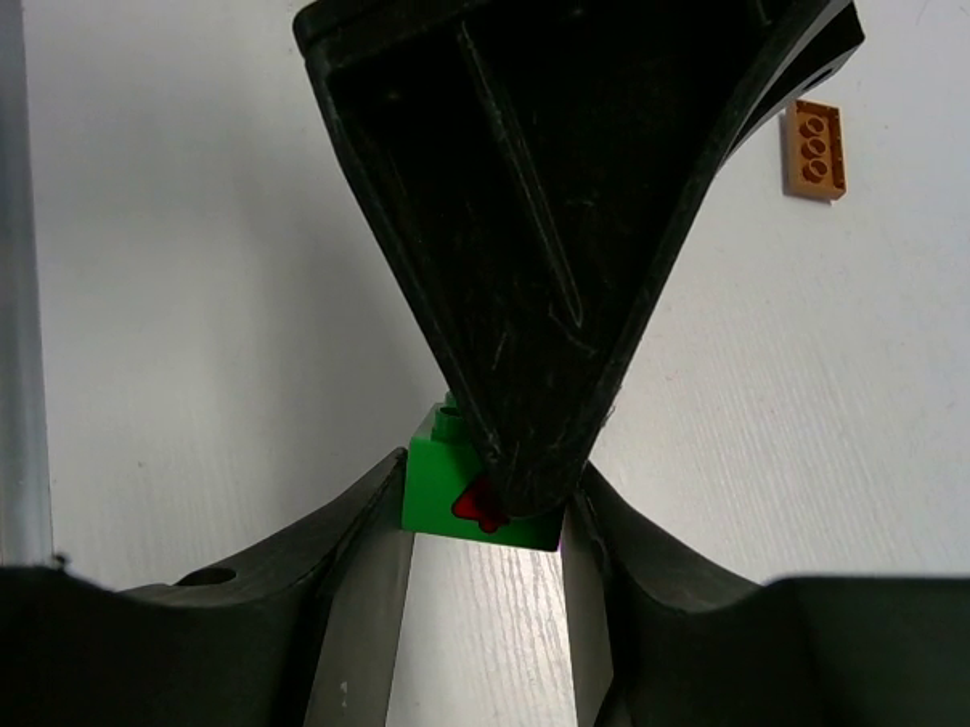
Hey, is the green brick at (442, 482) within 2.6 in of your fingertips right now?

yes

